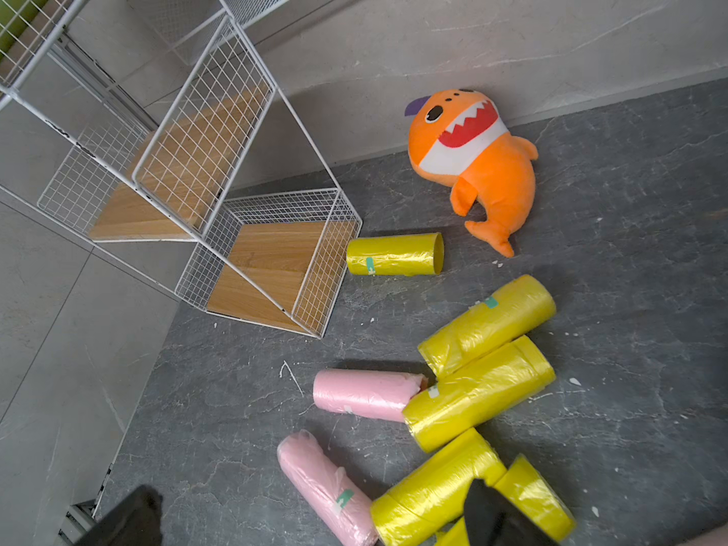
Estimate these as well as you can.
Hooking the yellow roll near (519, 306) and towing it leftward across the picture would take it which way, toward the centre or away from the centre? Toward the centre
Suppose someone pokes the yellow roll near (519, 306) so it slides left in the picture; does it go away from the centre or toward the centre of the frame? Toward the centre
